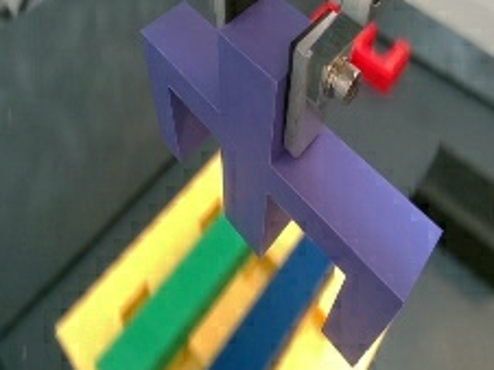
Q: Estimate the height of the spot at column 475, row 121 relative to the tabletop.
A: 0.0 centimetres
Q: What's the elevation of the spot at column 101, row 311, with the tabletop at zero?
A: 5.4 centimetres
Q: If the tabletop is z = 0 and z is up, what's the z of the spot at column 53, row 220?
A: 3.9 centimetres
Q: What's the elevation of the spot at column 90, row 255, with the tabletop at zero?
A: 0.0 centimetres
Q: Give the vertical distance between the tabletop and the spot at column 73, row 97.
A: 9.7 centimetres
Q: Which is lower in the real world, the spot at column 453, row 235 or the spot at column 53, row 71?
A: The spot at column 453, row 235
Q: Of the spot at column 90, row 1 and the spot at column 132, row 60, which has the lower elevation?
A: The spot at column 132, row 60
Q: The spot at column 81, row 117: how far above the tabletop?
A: 8.3 centimetres
